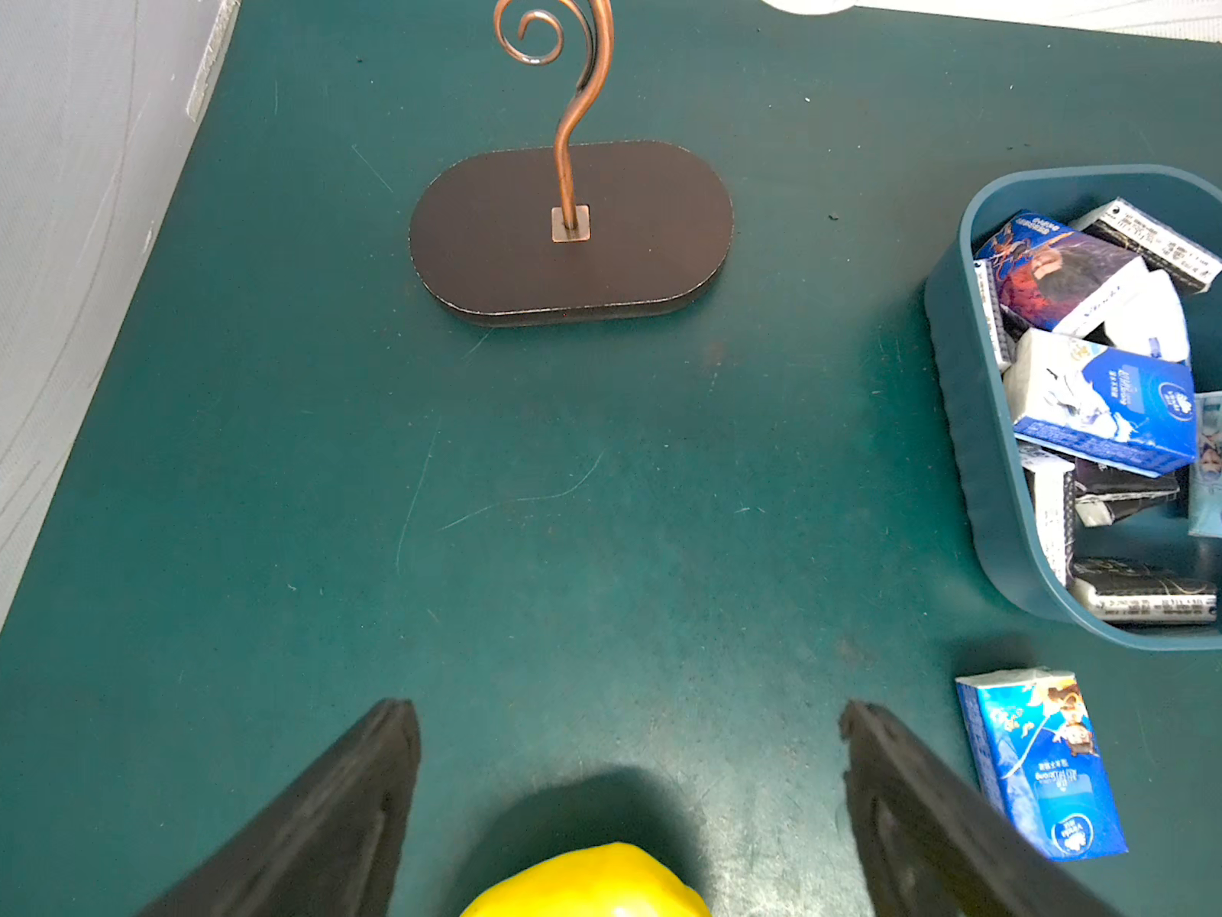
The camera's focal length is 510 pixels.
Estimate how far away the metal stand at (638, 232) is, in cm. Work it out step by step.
Actual size ≈ 16.0 cm
Edges: (522, 150), (709, 282)
Size in pixels = sqrt((709 - 522)^2 + (282 - 150)^2) = 229 px
Distance = focal length * actual size / size in pixels = 510 * 16.0 / 229 = 35.6 cm
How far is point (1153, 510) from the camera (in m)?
0.29
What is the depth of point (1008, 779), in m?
0.25
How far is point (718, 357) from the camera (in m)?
0.33
